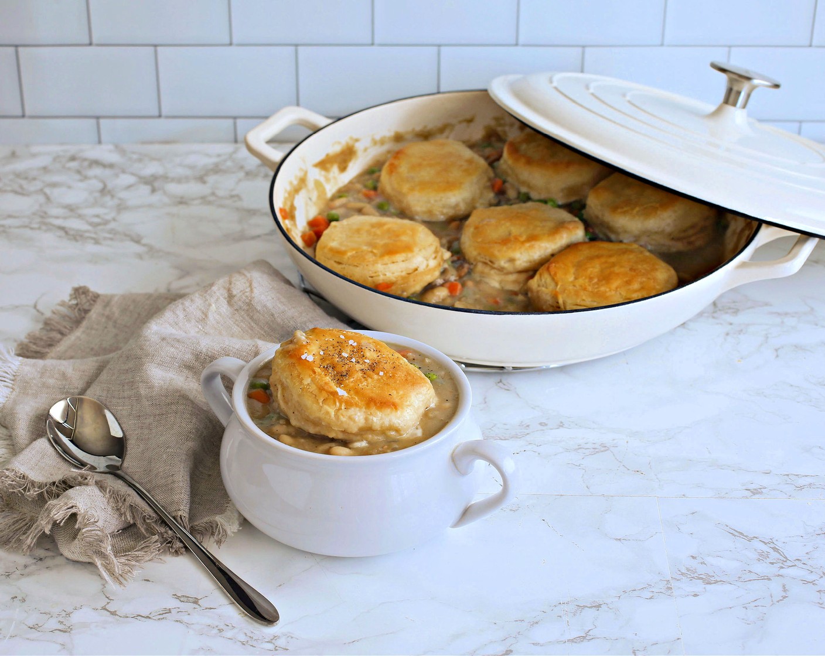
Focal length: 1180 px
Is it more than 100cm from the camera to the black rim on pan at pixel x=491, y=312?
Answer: No.
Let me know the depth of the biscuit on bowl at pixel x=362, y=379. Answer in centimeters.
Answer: 54.8cm.
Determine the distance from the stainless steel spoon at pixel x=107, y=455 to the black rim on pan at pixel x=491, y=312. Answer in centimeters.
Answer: 21.7cm.
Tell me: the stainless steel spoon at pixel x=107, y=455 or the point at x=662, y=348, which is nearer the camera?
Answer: The stainless steel spoon at pixel x=107, y=455.
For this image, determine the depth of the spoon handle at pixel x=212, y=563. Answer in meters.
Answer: 0.558m.
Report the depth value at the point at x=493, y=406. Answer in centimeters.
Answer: 67.9cm.
